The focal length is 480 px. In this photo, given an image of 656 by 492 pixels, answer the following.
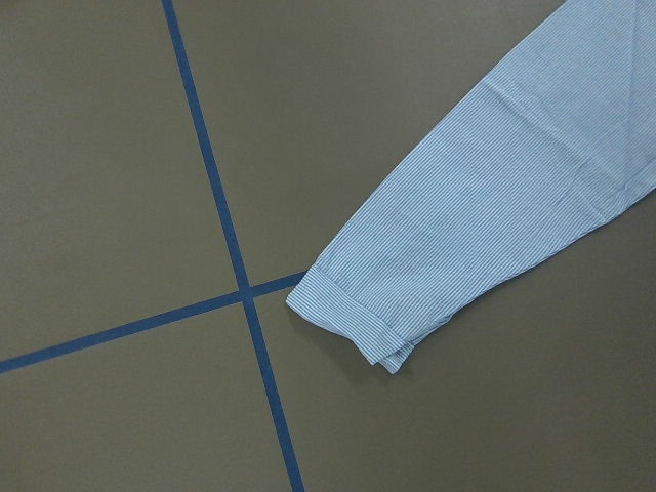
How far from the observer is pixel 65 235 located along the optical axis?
0.439m

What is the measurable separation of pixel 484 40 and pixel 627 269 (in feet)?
0.850

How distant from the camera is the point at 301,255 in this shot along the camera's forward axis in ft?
1.436

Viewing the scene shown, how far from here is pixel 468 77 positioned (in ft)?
1.536

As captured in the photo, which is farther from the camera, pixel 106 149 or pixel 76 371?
pixel 106 149

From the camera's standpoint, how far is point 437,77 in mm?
468

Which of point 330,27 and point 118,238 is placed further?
point 330,27

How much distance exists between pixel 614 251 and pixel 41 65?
1.899 ft

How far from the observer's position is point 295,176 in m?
0.450

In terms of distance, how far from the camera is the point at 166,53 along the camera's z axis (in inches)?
18.59

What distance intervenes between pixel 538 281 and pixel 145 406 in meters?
0.367

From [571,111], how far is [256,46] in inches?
12.40

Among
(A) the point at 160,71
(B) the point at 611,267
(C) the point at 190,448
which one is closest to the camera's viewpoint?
(C) the point at 190,448

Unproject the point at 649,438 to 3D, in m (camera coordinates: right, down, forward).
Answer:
(0.278, 0.164, 0.410)

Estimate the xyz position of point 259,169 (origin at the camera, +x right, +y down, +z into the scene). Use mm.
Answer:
(-65, -75, 451)

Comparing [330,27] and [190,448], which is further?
[330,27]

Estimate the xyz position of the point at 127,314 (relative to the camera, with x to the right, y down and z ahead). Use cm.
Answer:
(-18.0, 5.9, 42.7)

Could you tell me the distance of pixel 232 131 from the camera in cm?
45.8

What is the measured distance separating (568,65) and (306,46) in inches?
10.22

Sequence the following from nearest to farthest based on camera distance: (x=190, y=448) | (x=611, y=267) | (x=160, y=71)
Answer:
(x=190, y=448) < (x=611, y=267) < (x=160, y=71)

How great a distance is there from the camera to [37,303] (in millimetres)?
428

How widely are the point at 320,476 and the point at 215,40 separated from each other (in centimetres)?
42.0

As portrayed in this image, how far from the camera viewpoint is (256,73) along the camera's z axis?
0.469m
